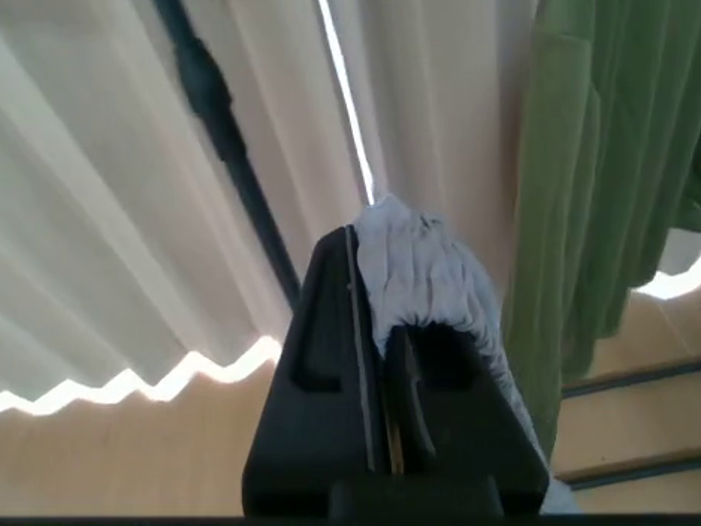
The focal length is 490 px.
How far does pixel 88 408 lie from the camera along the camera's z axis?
113.3 cm

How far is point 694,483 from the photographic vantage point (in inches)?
31.98

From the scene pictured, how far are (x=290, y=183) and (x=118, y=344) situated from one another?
0.532 metres

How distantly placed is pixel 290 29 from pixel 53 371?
0.866 m

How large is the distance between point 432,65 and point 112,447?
102.2 centimetres

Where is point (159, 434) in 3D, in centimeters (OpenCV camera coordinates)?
(-42.4, 38.0, 105.3)

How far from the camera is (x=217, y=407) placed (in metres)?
1.063

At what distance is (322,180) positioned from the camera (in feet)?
2.237

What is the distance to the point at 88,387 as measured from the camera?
1056mm

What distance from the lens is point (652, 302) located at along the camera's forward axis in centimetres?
100.8

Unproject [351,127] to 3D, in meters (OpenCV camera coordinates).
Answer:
(0.001, -0.172, 0.619)

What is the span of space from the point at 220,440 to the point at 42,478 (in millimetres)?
428

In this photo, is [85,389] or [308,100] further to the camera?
[85,389]

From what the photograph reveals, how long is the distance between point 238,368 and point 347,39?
73.4 cm

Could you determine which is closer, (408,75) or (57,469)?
(408,75)

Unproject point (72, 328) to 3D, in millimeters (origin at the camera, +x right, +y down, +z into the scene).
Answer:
(-519, 121, 878)

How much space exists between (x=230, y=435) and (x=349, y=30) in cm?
82.7

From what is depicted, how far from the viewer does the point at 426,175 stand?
27.12 inches

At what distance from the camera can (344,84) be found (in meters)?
0.578

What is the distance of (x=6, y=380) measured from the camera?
99.0 centimetres

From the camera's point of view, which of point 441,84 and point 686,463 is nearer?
point 441,84
